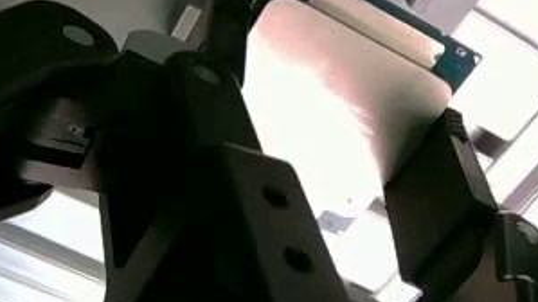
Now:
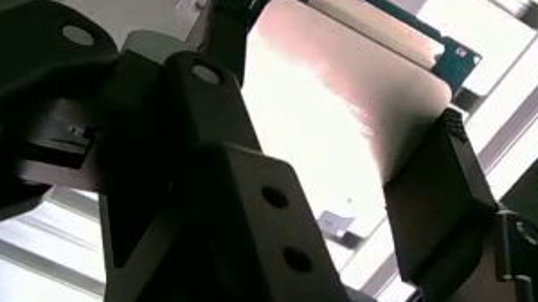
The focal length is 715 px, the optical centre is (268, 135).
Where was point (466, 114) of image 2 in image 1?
[490, 159]
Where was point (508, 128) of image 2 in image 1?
[536, 175]
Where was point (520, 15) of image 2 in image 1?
out of view
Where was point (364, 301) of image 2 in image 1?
on the gripper
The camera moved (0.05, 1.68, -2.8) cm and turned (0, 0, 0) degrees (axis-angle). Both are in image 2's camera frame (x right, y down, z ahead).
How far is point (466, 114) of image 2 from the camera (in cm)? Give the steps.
Match in image 1: (490, 159)
Lens distortion: small
Without the rotation = (490, 159) rotated by (0, 0, 0) degrees = (490, 159)
Parallax in y = 159 - 114 = 45 px
Pixels from centre = 159 - 135 = 24 px
Depth = (focal length * move down - pixels from centre * move ahead) / parallax = (715 * 1.68 - 24 * (-2.8)) / 45 = (1201.2 - (-67.2)) / 45 = 1268.4 / 45 = 28.2 cm
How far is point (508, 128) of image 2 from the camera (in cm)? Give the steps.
Match in image 1: (536, 175)
Lens distortion: small
Without the rotation = (536, 175) rotated by (0, 0, 0) degrees = (536, 175)
Parallax in y = 175 - 128 = 47 px
Pixels from centre = 175 - 135 = 40 px
Depth = (focal length * move down - pixels from centre * move ahead) / parallax = (715 * 1.68 - 40 * (-2.8)) / 47 = (1201.2 - (-112)) / 47 = 1313.2 / 47 = 27.9 cm
